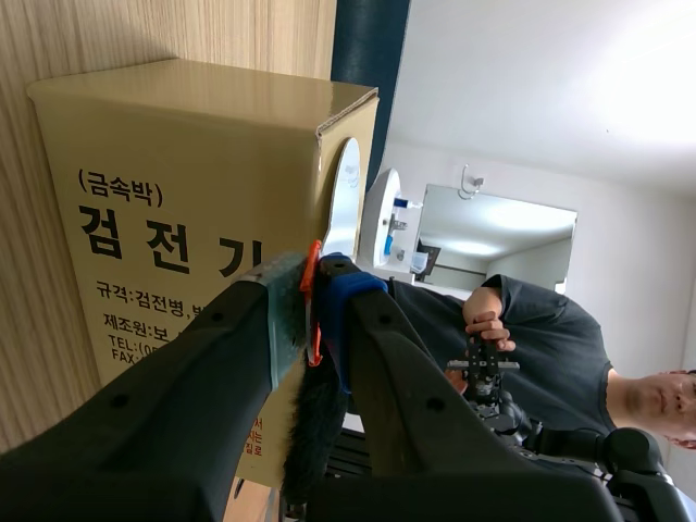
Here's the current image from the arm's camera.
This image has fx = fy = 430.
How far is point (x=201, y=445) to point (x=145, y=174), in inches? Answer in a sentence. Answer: The distance separating point (x=201, y=445) and point (x=145, y=174) is roughly 4.1 in.
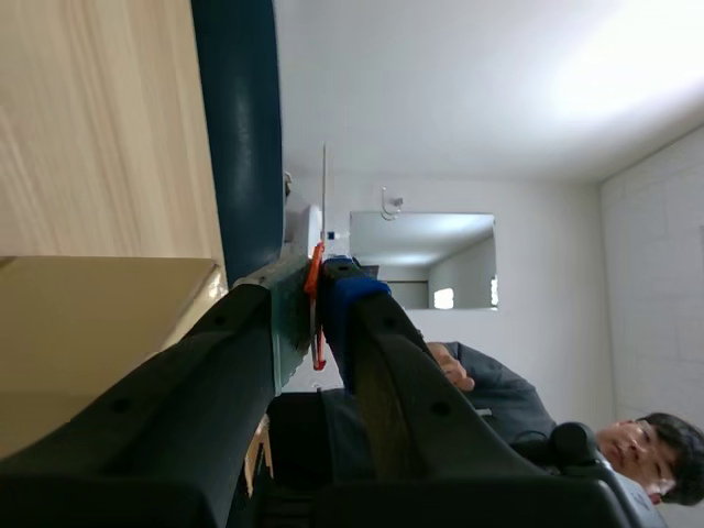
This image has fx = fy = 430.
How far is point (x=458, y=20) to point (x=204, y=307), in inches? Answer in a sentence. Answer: The distance separating point (x=458, y=20) and point (x=204, y=307) is roughly 59.0 in.
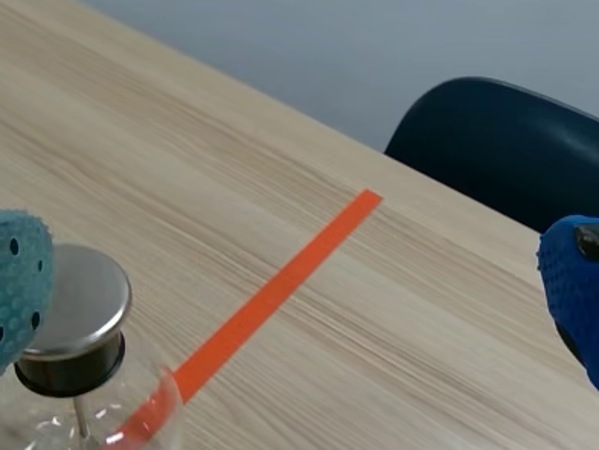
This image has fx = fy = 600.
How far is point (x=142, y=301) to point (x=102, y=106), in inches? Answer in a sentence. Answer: The distance separating point (x=142, y=301) and point (x=102, y=106) is roughly 9.2 in.
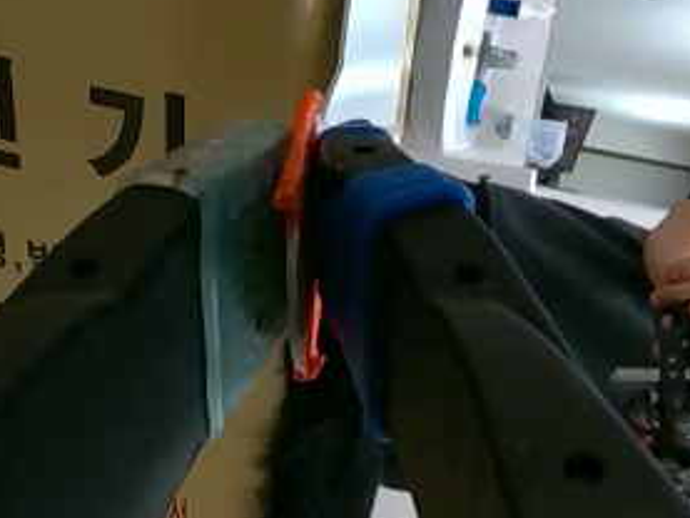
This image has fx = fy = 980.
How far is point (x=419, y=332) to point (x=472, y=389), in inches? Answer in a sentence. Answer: The distance separating point (x=419, y=332) and point (x=472, y=389) is roughly 0.6 in.
